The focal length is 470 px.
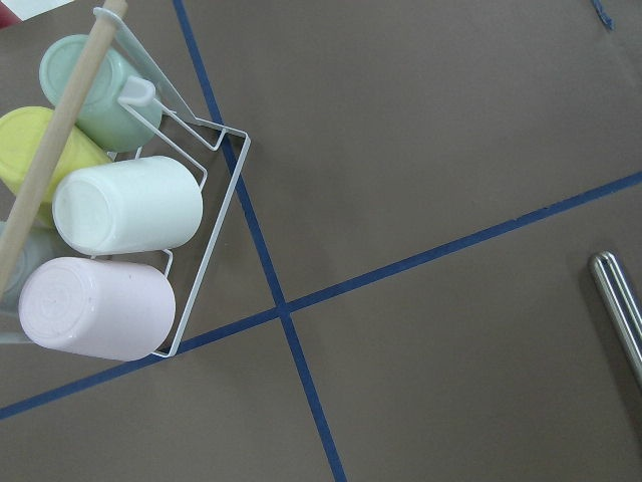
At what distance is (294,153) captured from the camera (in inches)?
18.39

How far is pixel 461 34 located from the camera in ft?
1.562

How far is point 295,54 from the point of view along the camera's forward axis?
48.5 cm

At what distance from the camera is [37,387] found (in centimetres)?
44.4

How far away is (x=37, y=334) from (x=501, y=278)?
1.219 ft

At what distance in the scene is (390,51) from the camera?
1.569 ft

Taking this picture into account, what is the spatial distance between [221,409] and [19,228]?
235 millimetres

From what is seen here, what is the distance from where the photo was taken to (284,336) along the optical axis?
0.437 m

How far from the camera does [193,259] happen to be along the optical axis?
455 millimetres

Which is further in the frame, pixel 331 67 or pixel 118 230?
pixel 331 67

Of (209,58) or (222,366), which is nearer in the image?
(222,366)

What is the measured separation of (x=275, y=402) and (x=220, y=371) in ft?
0.194

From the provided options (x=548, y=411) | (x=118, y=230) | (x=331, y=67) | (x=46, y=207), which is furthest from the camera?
(x=331, y=67)

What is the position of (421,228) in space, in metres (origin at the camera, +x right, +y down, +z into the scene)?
(0.096, -0.015, 0.445)

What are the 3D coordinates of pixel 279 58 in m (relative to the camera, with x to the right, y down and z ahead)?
(-0.044, -0.193, 0.486)

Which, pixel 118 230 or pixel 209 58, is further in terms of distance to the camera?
pixel 209 58

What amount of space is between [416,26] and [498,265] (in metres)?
0.257

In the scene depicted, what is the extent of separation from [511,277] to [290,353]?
0.216 metres

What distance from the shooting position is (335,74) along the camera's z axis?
478mm

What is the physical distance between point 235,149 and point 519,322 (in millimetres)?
318

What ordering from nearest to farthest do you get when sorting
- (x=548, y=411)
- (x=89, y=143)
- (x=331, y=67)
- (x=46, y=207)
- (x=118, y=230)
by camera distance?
(x=118, y=230)
(x=46, y=207)
(x=89, y=143)
(x=548, y=411)
(x=331, y=67)

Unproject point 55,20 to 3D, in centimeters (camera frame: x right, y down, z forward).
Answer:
(-29.3, -24.6, 51.1)

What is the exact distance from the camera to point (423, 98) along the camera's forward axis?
1.533ft
